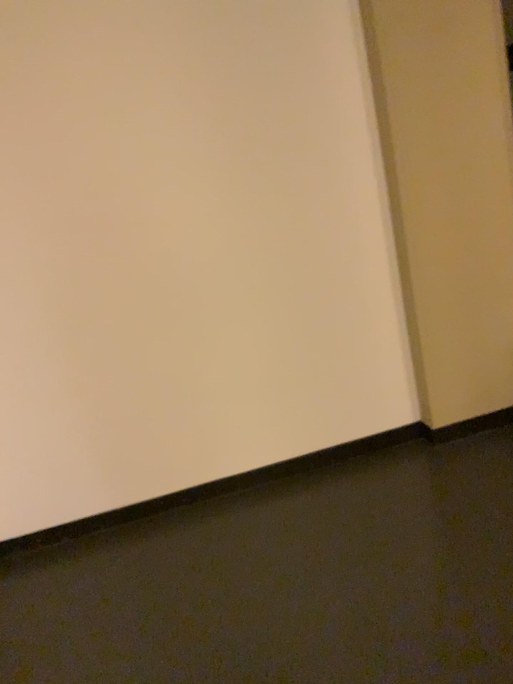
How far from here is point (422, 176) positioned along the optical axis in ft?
8.62

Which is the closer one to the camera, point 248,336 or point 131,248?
point 131,248

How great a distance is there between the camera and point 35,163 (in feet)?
7.86

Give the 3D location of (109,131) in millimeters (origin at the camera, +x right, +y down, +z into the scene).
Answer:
(-615, -859, 2426)

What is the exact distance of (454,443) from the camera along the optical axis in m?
2.89

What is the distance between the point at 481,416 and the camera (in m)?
3.00

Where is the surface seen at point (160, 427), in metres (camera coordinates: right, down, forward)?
(-0.46, 0.45, 2.76)

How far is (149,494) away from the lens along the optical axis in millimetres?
2832

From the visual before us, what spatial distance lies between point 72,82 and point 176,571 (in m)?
2.05

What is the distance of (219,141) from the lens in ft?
8.30

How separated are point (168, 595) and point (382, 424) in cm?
136

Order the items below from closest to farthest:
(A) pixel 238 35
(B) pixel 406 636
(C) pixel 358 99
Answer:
(B) pixel 406 636
(A) pixel 238 35
(C) pixel 358 99

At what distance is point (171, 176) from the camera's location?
252 cm

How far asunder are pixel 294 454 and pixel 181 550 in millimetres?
754

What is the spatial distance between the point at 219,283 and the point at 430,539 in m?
1.41

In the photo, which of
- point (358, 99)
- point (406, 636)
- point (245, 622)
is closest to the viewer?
point (406, 636)

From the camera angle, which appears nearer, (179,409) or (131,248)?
(131,248)

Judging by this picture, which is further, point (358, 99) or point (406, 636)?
point (358, 99)

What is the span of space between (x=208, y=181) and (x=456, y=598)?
1.90m

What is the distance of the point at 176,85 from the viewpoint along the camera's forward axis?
2.44 metres

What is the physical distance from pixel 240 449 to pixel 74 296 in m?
1.09

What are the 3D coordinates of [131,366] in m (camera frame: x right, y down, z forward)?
(-0.58, 0.15, 2.67)

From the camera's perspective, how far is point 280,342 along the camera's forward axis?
2795mm
